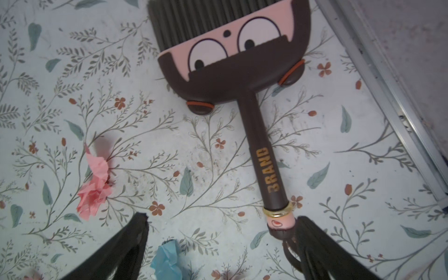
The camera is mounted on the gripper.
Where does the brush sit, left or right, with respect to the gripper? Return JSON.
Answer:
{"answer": "right"}
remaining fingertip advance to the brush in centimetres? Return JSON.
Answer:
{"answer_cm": 11.5}
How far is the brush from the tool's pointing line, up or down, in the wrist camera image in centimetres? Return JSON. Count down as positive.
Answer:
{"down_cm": -9.3}
